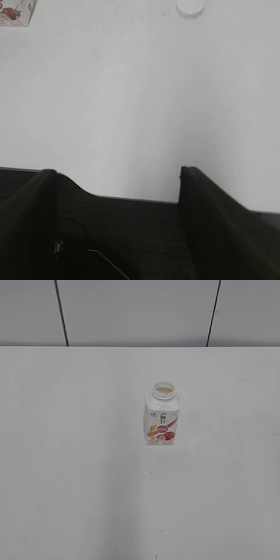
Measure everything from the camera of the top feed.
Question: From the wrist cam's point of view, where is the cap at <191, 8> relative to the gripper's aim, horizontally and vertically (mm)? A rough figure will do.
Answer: 110 mm right and 59 mm up.

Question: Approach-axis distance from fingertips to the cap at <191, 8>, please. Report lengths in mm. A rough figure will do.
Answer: 342 mm.

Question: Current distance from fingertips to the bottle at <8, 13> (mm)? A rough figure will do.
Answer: 375 mm.

